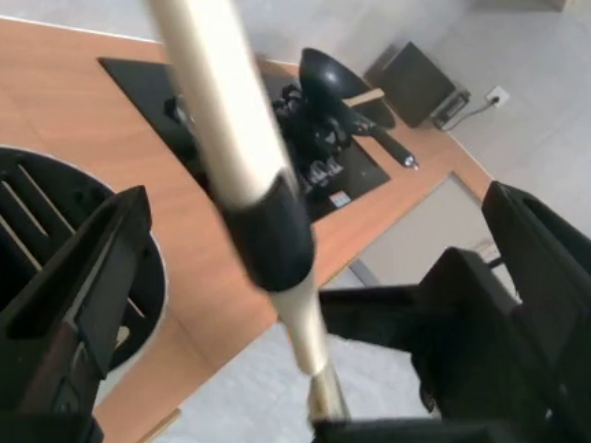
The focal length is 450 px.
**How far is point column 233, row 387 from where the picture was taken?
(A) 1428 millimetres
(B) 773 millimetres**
(A)

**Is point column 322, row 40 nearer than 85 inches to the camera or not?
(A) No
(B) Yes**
(B)

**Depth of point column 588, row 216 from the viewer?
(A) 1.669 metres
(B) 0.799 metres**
(A)

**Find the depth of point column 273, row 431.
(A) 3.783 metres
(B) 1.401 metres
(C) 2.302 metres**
(B)

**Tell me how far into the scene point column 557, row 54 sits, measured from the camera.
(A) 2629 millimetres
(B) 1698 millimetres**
(B)

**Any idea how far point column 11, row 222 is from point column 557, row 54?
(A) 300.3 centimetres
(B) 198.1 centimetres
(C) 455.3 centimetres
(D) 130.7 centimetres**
(B)

